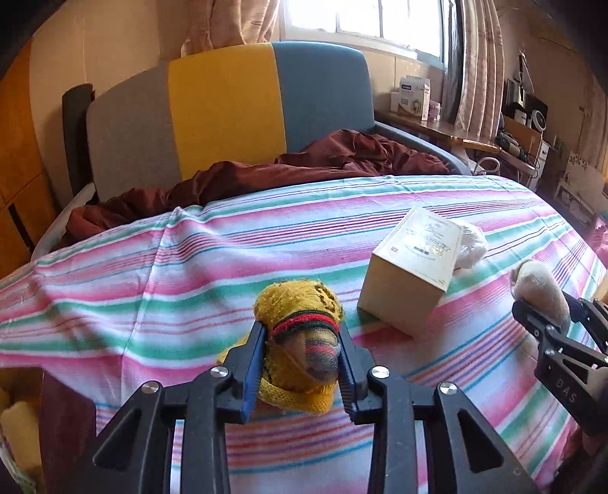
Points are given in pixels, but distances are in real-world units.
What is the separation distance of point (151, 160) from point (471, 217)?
88.9 cm

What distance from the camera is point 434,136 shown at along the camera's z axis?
0.70 meters

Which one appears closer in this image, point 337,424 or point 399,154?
point 337,424

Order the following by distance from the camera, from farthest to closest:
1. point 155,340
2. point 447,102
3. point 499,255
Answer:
point 447,102 → point 499,255 → point 155,340

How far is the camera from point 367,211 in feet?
0.88

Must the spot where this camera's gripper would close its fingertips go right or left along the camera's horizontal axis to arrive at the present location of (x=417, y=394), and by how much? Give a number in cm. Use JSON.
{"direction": "right", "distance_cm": 4.3}

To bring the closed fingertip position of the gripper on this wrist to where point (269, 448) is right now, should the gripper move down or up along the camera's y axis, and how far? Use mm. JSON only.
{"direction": "down", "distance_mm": 63}

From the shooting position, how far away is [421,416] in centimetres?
6.2

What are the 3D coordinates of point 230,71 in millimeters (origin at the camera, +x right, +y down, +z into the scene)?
(-227, -645, 553)

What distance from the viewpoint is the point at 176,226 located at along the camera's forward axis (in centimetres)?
25.3

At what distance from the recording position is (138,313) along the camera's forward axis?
16.1 centimetres

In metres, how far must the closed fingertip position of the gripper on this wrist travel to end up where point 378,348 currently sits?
0.06

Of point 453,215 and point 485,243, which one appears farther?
point 453,215

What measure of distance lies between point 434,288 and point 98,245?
391 mm

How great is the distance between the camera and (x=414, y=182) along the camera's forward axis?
1.110ft

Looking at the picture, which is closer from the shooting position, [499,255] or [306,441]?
[306,441]

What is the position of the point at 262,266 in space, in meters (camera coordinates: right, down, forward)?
(-0.031, 0.001, 0.196)

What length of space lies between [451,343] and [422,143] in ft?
2.33

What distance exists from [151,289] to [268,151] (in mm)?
690

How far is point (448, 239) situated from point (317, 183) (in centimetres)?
22.5

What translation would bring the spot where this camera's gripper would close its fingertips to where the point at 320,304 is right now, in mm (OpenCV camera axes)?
(11, -16, -22)

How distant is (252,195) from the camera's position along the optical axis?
0.30m

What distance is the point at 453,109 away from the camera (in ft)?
3.35

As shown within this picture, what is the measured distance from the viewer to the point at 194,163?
682 mm

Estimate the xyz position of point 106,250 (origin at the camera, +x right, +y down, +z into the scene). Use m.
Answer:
(-0.258, -0.020, 0.234)

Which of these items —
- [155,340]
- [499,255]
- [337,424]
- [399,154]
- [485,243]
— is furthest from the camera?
[399,154]

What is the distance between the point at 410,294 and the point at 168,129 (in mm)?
829
